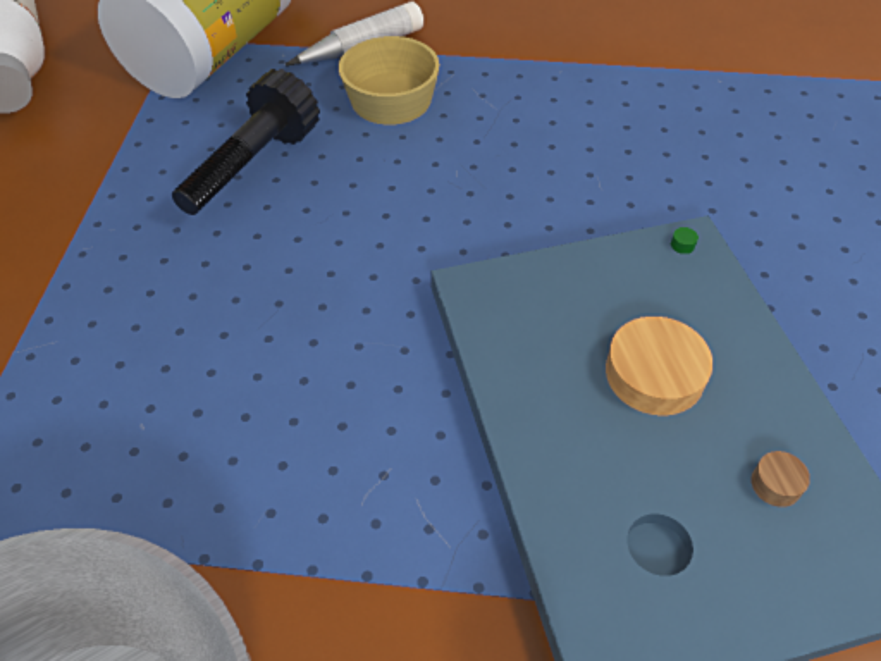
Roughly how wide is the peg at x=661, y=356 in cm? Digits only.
4
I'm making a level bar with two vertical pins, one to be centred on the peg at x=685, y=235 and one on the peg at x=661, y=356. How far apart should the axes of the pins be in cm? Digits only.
8
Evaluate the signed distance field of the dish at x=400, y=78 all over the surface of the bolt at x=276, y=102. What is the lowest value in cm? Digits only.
2
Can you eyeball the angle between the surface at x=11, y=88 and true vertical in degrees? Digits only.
0
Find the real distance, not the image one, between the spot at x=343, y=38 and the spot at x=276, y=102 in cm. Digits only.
8
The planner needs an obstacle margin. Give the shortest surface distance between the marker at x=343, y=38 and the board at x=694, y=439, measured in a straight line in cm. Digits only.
19
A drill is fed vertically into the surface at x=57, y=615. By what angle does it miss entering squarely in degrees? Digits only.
57
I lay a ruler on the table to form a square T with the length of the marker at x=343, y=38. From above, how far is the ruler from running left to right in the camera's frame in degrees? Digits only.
57
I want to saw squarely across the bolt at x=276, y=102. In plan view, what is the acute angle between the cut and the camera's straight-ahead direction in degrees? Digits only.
62
